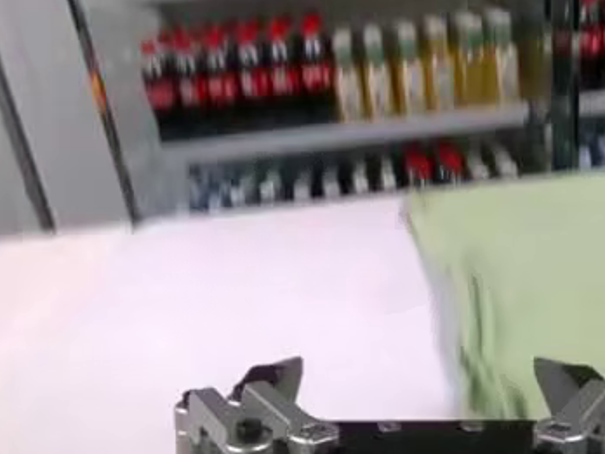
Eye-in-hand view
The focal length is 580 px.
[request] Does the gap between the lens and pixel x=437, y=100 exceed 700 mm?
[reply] yes
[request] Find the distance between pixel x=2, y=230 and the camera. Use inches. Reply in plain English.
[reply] From where the picture was taken, pixel x=2, y=230 is about 93.1 in away.
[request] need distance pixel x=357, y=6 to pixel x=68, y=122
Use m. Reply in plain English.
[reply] The segment joining pixel x=357, y=6 and pixel x=68, y=122 has a length of 1.265 m.
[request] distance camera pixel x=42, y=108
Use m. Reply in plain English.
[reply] Pixel x=42, y=108 appears at a camera distance of 2.109 m.
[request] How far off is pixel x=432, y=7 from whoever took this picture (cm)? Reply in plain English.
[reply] Relative to the camera, pixel x=432, y=7 sits at a depth of 126.0 cm.
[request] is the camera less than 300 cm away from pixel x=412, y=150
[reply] yes
